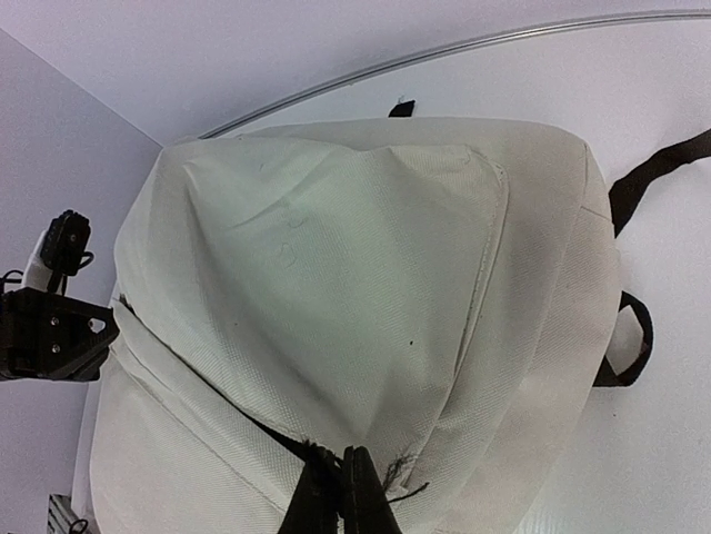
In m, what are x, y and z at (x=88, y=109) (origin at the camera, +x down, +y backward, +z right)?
(-0.315, -0.599, -0.517)

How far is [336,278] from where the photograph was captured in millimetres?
151

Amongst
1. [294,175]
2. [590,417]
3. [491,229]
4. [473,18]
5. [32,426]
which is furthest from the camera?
[32,426]

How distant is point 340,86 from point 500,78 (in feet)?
0.745

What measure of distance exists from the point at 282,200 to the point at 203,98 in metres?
0.554

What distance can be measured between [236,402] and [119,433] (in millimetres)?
153

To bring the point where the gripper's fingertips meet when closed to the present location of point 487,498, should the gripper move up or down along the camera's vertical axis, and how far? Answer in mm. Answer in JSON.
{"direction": "down", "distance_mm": 52}

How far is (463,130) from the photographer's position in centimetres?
18.6

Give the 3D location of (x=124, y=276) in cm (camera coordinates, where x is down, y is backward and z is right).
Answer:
(0.5, -19.0, -12.5)

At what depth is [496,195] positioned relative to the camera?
0.146m

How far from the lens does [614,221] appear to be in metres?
0.237

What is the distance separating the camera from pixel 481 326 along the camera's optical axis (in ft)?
0.455

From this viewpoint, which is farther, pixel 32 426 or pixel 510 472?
pixel 32 426

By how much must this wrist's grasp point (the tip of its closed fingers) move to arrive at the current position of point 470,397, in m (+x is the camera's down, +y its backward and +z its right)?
(-0.004, -0.034, 0.042)

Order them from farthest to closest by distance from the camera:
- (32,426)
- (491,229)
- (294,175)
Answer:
1. (32,426)
2. (294,175)
3. (491,229)

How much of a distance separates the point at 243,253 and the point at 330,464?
4.39 inches

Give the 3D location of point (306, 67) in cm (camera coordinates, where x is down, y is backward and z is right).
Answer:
(-29.7, -51.4, -6.2)

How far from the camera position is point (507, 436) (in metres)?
0.147

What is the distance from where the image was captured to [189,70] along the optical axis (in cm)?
53.8

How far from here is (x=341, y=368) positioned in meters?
0.141

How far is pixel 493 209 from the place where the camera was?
0.145 meters

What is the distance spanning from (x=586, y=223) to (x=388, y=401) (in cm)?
11.8

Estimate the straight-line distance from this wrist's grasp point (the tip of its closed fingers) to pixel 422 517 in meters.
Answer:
0.056

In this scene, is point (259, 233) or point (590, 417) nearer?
point (259, 233)

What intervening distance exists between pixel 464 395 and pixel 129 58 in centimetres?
69.2

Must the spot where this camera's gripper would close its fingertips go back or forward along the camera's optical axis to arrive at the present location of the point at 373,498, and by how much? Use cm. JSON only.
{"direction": "back", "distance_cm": 2.7}
